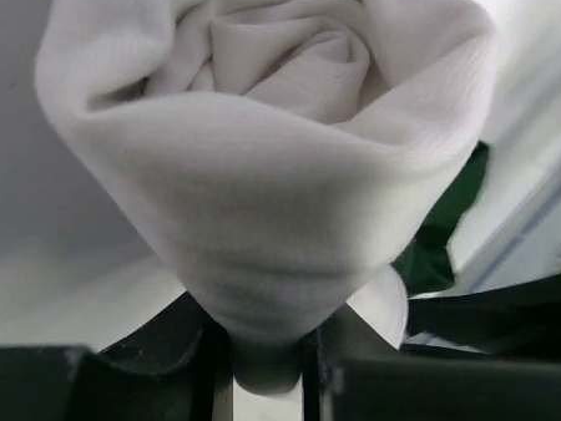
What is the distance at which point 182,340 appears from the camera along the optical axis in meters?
0.081

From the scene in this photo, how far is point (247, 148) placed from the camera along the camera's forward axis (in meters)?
0.068

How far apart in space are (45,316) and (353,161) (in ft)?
0.336

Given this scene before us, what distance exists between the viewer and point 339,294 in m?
0.087

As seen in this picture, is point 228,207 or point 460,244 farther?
point 460,244

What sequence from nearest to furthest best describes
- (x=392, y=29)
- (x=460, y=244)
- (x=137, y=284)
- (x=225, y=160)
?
(x=225, y=160) < (x=392, y=29) < (x=137, y=284) < (x=460, y=244)

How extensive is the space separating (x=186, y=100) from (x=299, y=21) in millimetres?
41

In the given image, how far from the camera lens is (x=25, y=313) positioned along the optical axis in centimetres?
12.6

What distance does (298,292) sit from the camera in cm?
8.3

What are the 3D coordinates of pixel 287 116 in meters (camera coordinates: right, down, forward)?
(0.001, -0.014, 0.071)

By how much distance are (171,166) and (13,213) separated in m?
0.058

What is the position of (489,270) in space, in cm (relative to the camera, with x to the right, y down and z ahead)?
(20.5, 5.9, 47.1)

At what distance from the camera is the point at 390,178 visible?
2.83 inches

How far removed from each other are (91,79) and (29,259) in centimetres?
6.1

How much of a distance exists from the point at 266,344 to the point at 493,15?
0.169 metres

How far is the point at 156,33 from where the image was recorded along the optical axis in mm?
82

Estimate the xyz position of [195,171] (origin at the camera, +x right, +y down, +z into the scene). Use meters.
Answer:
(-0.012, -0.006, 0.069)

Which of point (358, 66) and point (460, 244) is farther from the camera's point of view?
point (460, 244)

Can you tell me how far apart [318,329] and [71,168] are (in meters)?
0.065

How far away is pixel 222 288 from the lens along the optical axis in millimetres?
84

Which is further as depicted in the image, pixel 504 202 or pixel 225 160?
pixel 504 202

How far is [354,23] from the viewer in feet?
0.330

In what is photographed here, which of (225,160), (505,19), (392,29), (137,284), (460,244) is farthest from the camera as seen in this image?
(460,244)
